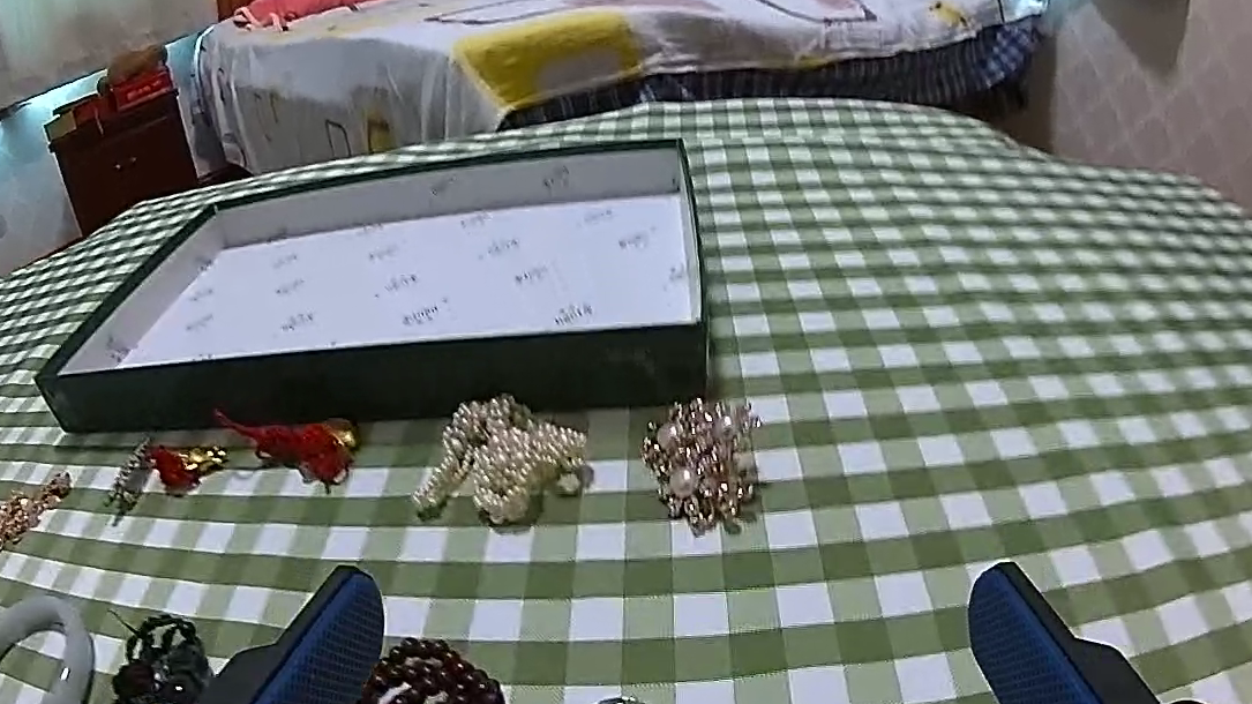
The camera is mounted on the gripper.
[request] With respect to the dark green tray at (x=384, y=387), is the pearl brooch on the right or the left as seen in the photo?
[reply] right
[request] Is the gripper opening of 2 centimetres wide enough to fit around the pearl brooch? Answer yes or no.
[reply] no
